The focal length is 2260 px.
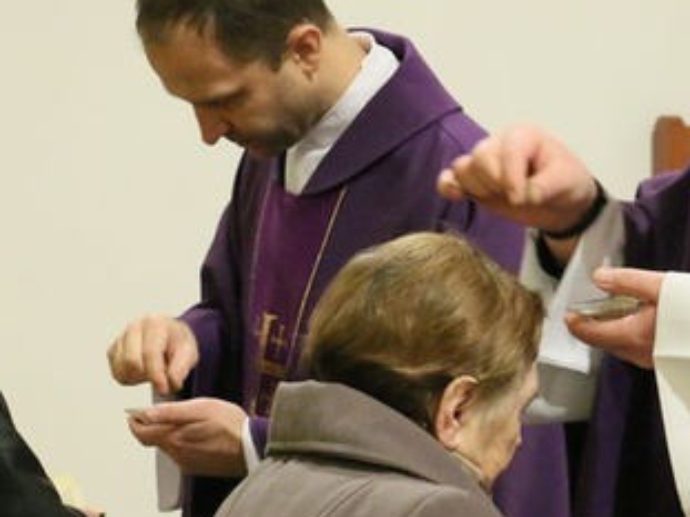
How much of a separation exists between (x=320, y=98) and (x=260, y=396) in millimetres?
521

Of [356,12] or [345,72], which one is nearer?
[345,72]

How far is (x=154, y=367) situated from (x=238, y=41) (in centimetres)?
59

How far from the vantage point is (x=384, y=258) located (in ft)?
7.99

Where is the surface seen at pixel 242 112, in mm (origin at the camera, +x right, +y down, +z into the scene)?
(-166, -238, 3712)

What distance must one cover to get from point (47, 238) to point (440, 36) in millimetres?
1285

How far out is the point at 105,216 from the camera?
6053mm

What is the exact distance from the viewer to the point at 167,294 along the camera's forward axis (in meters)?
6.13

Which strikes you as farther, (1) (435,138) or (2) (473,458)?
(1) (435,138)

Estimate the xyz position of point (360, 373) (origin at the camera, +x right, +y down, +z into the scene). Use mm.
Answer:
(16, 122, 2382)

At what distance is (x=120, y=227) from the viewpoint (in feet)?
19.9

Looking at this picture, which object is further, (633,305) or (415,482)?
(633,305)

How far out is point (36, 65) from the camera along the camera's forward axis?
594 cm

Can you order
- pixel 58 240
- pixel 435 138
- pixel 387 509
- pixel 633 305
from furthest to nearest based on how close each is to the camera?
pixel 58 240 > pixel 435 138 > pixel 633 305 > pixel 387 509

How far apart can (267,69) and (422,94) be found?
0.29 metres

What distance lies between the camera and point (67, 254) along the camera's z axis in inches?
237

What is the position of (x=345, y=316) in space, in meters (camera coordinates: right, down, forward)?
(0.00, 0.06, 2.40)

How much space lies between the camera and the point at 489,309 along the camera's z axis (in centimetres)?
241

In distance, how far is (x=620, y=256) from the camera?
3133 millimetres

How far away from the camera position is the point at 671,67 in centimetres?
677

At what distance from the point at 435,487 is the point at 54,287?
386cm

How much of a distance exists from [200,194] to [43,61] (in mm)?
562

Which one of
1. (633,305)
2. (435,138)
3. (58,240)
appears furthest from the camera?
(58,240)
